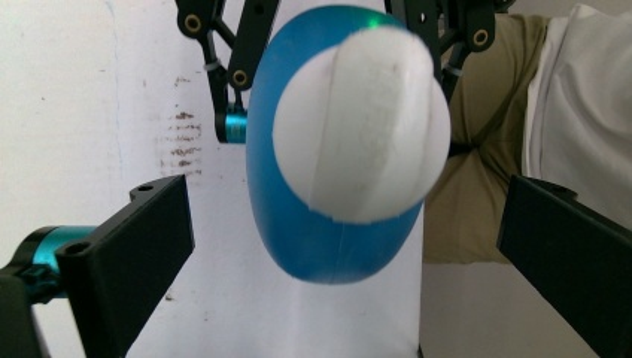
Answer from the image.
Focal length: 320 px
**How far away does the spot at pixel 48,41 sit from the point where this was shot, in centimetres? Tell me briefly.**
Measured from the camera, the spot at pixel 48,41 is 30 cm away.

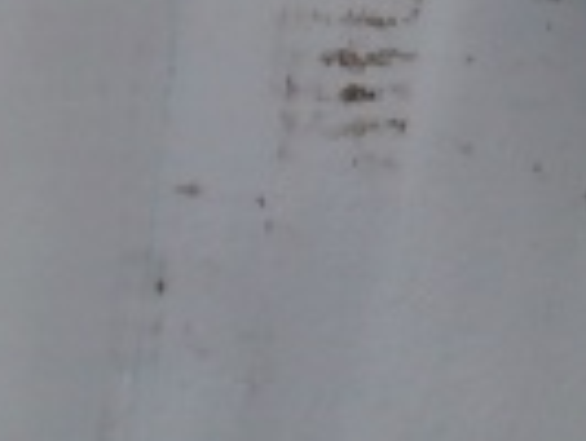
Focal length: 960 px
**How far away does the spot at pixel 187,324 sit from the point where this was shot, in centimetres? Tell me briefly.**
Measured from the camera, the spot at pixel 187,324 is 30 cm away.

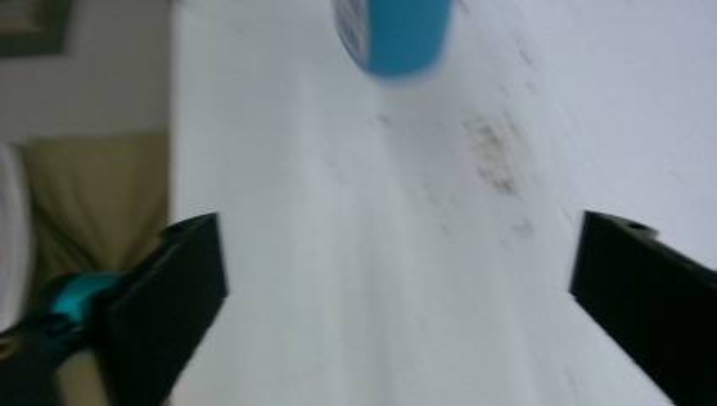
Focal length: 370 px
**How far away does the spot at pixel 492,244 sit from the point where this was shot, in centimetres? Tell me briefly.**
Measured from the camera, the spot at pixel 492,244 is 25 cm away.

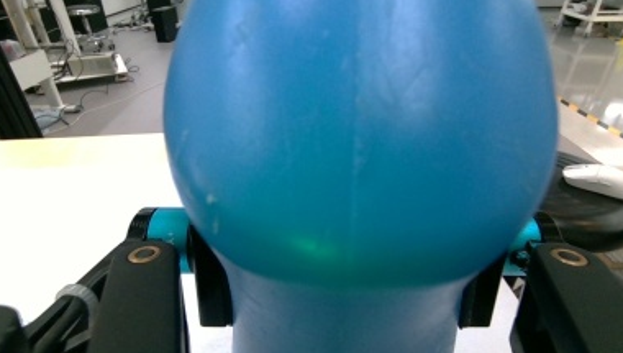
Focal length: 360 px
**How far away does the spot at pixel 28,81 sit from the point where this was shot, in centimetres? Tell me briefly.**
Measured from the camera, the spot at pixel 28,81 is 199 cm away.

